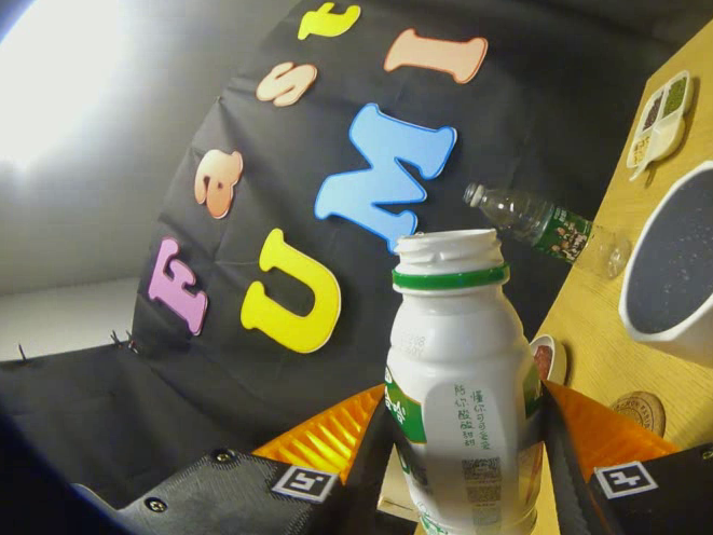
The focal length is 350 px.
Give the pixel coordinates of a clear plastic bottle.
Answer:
(548,229)

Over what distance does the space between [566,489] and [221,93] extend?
1.25 meters

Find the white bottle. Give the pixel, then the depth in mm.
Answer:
(463,384), 94 mm

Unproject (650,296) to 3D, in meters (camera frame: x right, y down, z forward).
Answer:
(0.102, 0.014, 0.093)

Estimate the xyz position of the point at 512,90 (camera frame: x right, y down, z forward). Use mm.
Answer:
(314, -452, 629)

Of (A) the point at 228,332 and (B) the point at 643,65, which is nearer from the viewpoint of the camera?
(B) the point at 643,65

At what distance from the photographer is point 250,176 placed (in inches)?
36.47

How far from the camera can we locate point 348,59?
786 millimetres

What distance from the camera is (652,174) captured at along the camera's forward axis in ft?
1.01

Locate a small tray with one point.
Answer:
[659, 122]

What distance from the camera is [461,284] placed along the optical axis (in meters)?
0.10

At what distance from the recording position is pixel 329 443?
0.320 feet

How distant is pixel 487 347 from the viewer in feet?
0.31

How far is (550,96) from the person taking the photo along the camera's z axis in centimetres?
59.4

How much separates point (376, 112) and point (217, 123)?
55.2 centimetres

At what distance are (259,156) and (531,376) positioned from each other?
0.96 metres

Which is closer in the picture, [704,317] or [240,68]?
[704,317]

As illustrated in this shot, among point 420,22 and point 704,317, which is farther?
point 420,22

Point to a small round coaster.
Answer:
(640, 411)

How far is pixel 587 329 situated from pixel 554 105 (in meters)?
0.58

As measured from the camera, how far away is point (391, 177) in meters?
0.77
